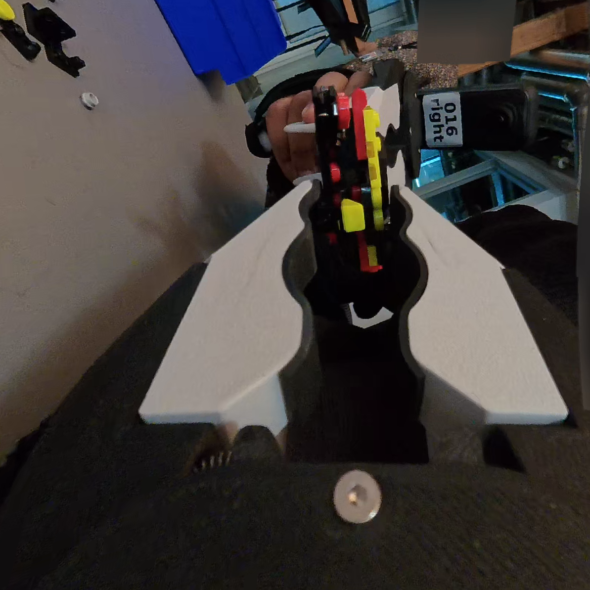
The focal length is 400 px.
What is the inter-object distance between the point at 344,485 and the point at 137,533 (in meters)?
0.025

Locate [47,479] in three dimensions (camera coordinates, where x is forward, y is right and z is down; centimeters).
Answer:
(6.7, -3.3, 2.4)

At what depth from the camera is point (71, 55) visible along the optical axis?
0.683ft

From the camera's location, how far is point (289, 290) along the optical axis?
0.089 meters

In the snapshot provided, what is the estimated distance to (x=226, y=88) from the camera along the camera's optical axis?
0.529m

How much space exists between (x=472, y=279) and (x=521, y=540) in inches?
2.00

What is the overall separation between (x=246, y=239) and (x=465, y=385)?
2.50 inches

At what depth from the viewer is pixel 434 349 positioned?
73 mm

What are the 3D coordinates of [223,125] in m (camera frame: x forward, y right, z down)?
(0.449, -0.078, -0.198)

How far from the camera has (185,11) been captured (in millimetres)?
365

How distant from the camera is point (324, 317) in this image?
379 millimetres

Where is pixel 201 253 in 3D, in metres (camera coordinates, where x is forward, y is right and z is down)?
(0.282, -0.059, -0.032)

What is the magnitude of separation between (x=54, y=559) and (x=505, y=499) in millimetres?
55

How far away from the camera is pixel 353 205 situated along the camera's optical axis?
117mm

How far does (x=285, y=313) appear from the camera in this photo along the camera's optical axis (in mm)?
85

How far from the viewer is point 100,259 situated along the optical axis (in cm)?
18.4
